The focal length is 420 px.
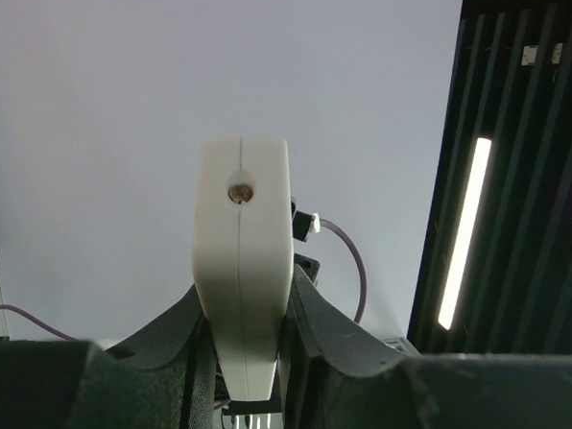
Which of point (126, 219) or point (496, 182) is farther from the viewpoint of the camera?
point (496, 182)

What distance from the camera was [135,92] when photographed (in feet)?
2.417

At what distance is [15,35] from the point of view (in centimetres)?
65.9

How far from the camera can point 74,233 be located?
79.0 cm

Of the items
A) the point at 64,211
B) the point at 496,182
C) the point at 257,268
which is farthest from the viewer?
the point at 496,182

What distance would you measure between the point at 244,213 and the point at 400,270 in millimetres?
975

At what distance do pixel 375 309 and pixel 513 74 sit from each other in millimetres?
1759

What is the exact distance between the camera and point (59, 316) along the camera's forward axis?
0.837 metres

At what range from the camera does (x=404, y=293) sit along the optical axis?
3.382ft

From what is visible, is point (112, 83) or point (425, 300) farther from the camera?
point (425, 300)

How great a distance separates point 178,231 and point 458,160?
7.272ft

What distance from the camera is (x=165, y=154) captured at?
786 mm

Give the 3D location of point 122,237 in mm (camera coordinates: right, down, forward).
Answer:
(-332, 47, 817)

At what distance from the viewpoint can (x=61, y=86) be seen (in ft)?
2.303

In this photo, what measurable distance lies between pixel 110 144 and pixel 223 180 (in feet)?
2.461

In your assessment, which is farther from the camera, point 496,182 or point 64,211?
point 496,182

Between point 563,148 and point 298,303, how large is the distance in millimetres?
2312

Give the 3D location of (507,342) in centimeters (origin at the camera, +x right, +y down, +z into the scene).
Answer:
(118.1, 68.6, 229.7)

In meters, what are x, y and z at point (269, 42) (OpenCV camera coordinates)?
(-0.032, -0.318, 0.768)

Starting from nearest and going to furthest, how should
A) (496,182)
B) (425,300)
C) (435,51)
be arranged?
1. (435,51)
2. (496,182)
3. (425,300)

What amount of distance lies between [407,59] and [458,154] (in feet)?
6.398

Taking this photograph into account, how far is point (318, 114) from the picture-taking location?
0.834m

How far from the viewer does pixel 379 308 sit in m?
1.028
